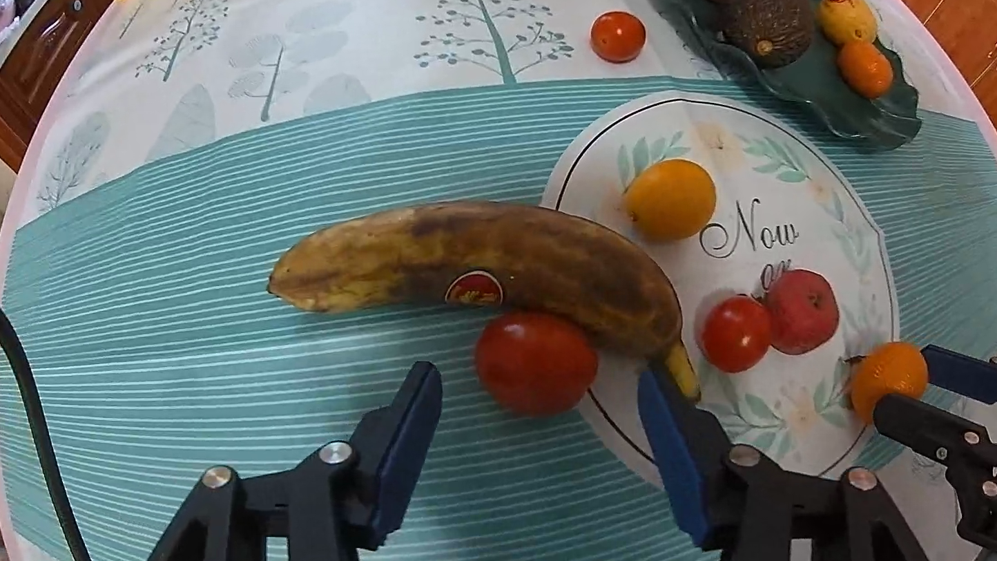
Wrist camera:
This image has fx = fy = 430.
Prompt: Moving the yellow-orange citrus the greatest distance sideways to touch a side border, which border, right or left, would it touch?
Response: left

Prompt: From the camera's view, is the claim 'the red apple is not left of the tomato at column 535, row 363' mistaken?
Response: no

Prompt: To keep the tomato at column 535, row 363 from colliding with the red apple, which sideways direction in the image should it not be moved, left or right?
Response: right

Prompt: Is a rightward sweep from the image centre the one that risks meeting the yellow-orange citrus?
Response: yes

